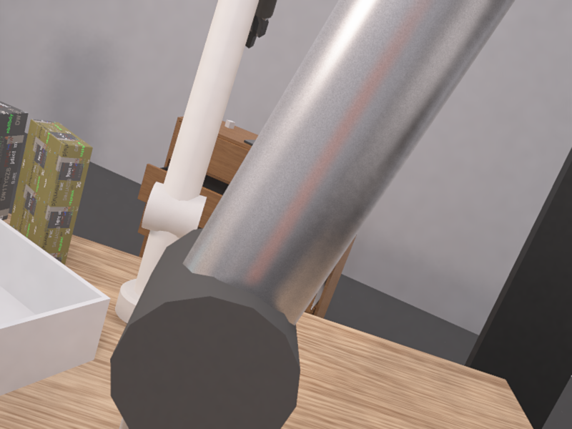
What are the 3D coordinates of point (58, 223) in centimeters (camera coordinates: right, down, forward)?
(-28.4, 1.1, 70.5)

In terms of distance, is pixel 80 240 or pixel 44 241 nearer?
pixel 44 241

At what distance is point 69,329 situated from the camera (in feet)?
1.787

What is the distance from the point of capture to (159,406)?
311 millimetres

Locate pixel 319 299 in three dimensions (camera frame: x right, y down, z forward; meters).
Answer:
(0.117, 0.301, 1.989)

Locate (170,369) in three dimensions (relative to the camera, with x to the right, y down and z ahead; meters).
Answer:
(-0.062, 0.083, 0.304)

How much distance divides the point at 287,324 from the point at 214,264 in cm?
5.4

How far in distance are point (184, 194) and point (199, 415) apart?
364mm

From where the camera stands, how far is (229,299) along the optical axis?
0.967ft

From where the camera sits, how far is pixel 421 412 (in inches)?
27.96

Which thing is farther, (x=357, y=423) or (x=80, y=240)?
(x=80, y=240)

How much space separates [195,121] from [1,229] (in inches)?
10.11

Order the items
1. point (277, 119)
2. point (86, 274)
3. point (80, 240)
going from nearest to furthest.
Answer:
point (277, 119)
point (86, 274)
point (80, 240)

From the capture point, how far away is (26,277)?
633mm

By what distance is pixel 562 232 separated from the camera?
1.522 meters

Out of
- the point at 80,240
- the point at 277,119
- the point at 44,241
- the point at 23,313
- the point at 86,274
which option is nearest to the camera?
the point at 277,119

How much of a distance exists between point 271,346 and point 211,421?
0.058 metres

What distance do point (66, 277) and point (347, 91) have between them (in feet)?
1.418

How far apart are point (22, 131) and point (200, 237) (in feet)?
1.871

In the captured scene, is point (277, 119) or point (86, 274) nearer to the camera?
point (277, 119)

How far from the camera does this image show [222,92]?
0.636 m

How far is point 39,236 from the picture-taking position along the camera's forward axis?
27.78 inches

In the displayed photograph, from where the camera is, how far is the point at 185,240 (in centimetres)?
38.4
